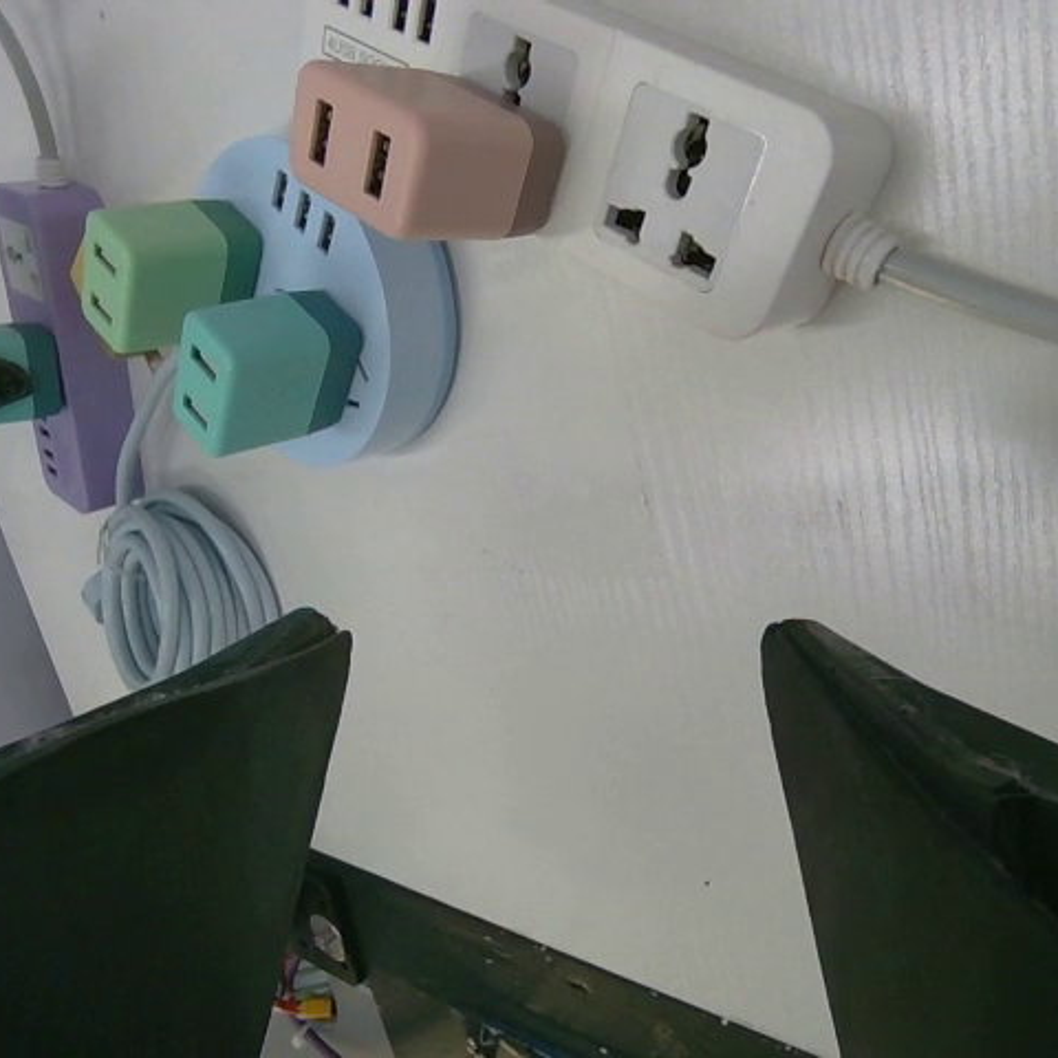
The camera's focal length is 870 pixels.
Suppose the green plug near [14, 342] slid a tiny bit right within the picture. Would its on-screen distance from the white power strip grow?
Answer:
no
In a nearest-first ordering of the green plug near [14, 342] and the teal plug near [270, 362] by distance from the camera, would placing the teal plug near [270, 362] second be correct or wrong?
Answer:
wrong
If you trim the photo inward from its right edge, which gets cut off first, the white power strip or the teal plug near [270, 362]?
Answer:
the white power strip
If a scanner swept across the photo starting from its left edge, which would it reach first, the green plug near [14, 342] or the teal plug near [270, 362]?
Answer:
the green plug
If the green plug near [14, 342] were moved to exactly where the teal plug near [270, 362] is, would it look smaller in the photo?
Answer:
no
